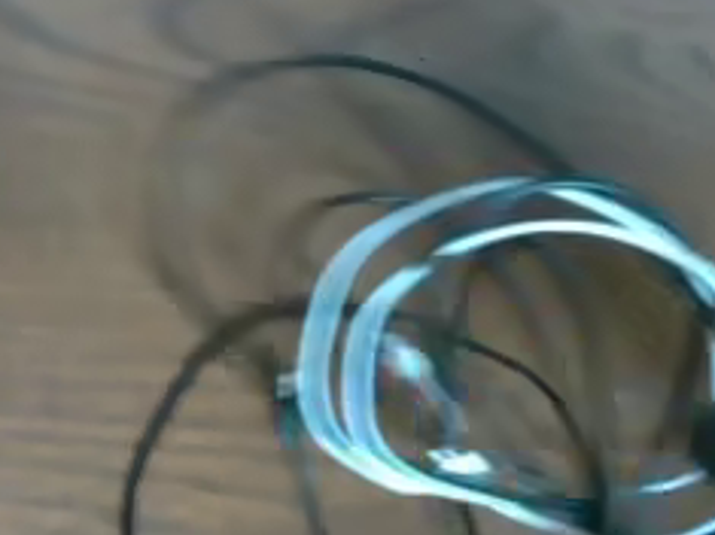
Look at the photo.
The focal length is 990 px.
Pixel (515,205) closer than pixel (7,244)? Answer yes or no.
No

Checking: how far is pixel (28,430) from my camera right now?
Depth: 393 millimetres.

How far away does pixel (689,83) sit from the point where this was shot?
That's 716 millimetres.

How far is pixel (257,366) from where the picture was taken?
463 millimetres.

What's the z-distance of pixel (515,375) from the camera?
I'd estimate 551 millimetres.

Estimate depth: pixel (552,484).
Around 543 millimetres.

